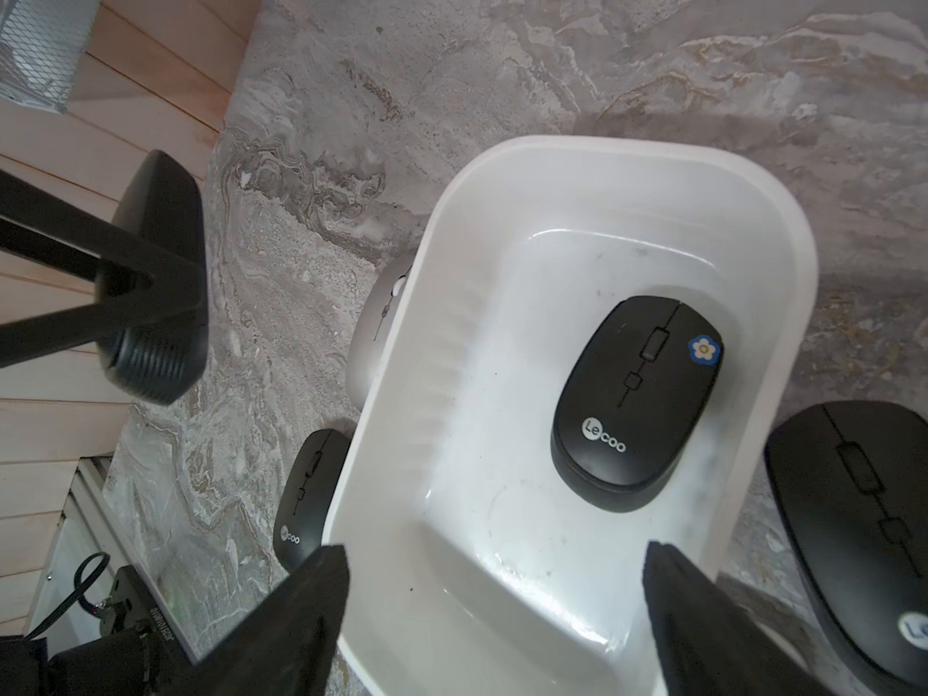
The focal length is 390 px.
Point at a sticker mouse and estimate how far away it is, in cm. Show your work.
Location: (634, 405)
Opposite edges: (582, 498), (681, 303)
Size in the image = sqrt((681 - 582)**2 + (498 - 303)**2) = 219 px
Physical size ~ 9.7 cm
Depth = focal length * physical size / size in the image = 390 * 9.7 / 219 = 17.3 cm
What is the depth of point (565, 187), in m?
0.200
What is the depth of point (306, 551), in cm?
25.5
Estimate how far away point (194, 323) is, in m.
0.145
